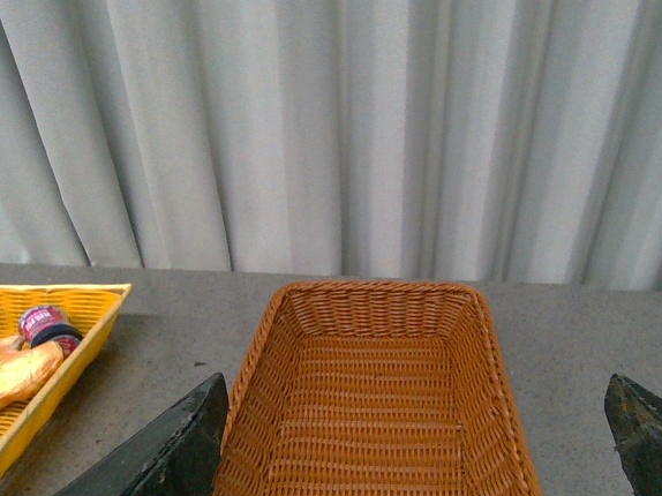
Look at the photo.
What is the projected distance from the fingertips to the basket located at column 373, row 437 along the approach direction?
21.9 cm
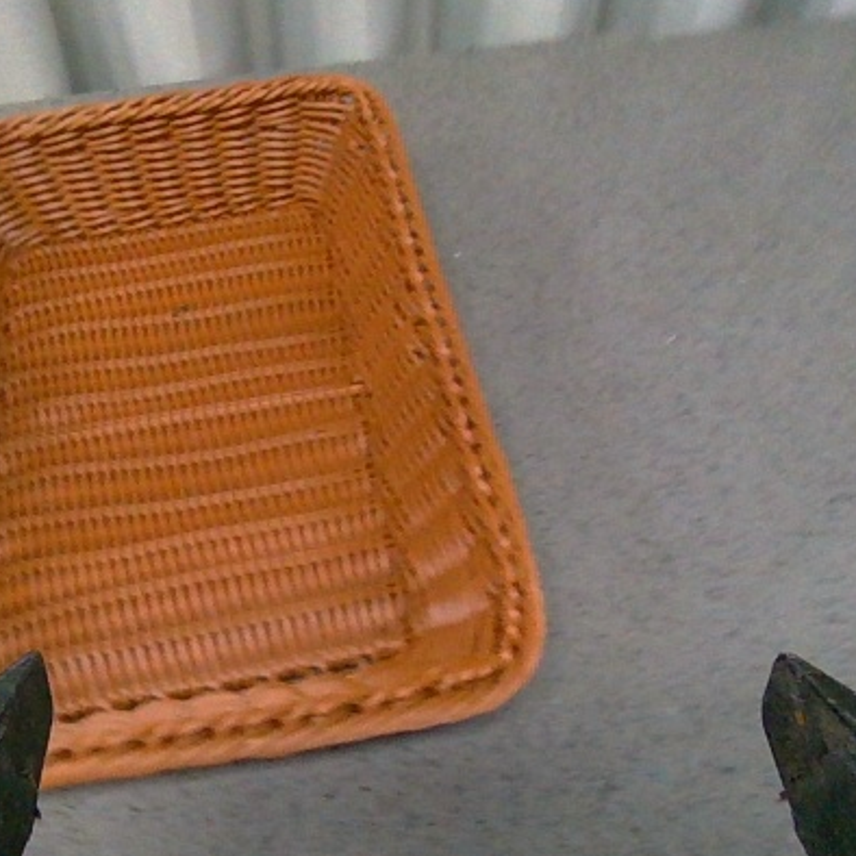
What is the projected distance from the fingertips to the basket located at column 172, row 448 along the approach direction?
27.1 cm
